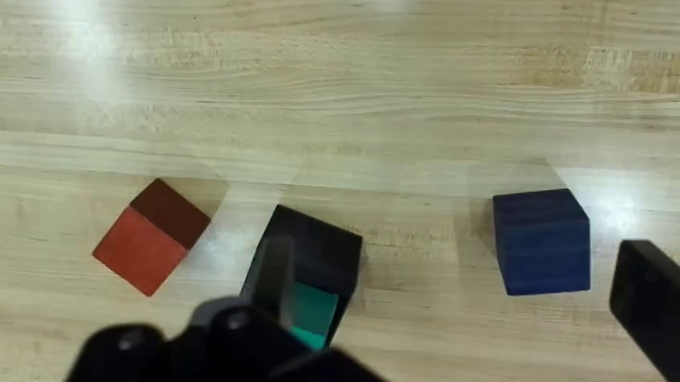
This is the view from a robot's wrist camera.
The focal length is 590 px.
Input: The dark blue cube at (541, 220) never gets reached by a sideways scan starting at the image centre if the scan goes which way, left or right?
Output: Left
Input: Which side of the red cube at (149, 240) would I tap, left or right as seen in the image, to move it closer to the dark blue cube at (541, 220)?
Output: Left
